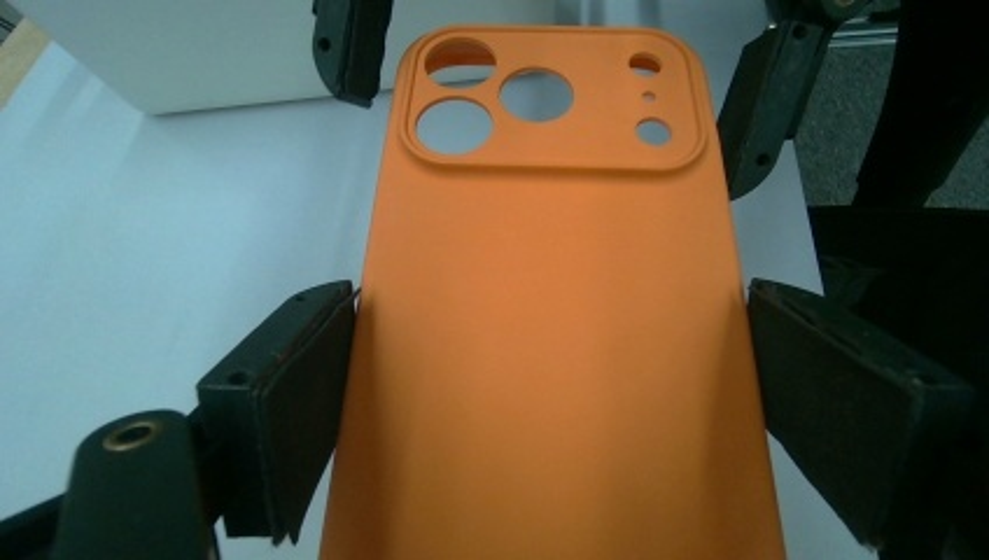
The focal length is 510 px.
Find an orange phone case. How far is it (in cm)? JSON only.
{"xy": [553, 430], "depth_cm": 7.9}
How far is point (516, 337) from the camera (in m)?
0.09
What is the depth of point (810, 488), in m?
0.17
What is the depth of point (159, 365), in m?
0.23
